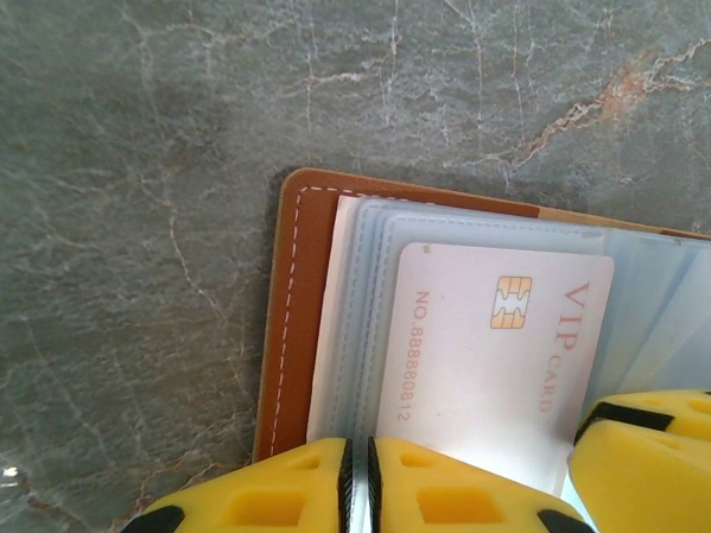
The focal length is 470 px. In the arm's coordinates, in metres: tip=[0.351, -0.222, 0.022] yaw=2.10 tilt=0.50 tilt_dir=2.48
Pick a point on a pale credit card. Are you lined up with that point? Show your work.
Pale credit card: at (495, 327)
Spot straight below the gripper: (358, 457)
Error right in the picture ≈ 0.030 m
Error up in the picture ≈ 0.024 m
Picture right, in the arm's axes = (cos(yaw), sin(yaw)) = (cos(2.10), sin(2.10)) = (-0.505, 0.863)
Picture up, in the arm's axes = (-sin(yaw), cos(yaw)) = (-0.863, -0.505)
Move = error right * picture right + error up * picture up = 0.030 * (-0.505, 0.863) + 0.024 * (-0.863, -0.505) = (-0.036, 0.014) m
Target = tip + move = (0.351, -0.222) + (-0.036, 0.014) = (0.315, -0.208) m
Distance to move = sqrt((-0.036)^2 + 0.014^2) = 0.039 m
Lined up (within 0.02 m)? 0.039 >= 0.02, so no
